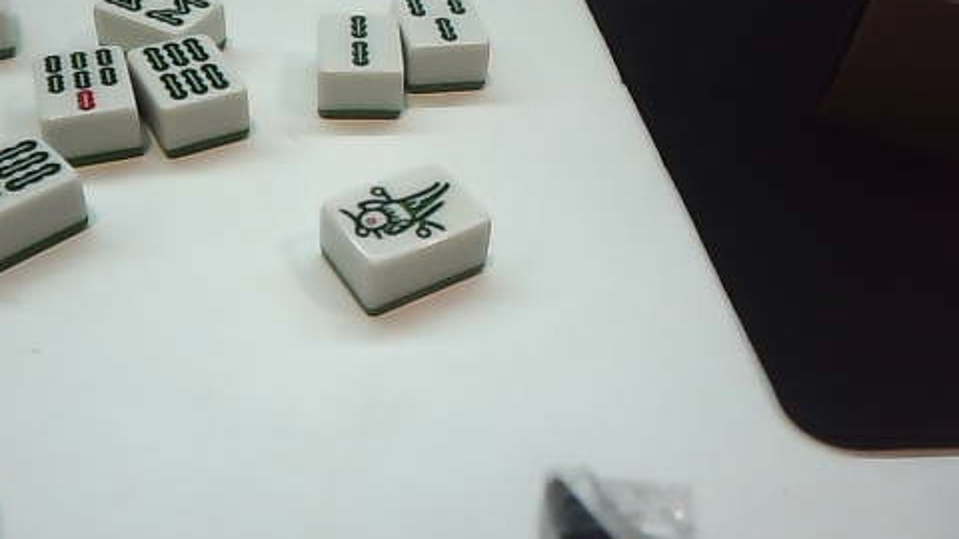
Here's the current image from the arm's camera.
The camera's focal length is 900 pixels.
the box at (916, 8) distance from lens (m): 0.310
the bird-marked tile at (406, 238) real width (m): 0.050
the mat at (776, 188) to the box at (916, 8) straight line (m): 0.076
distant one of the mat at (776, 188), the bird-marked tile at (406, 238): mat
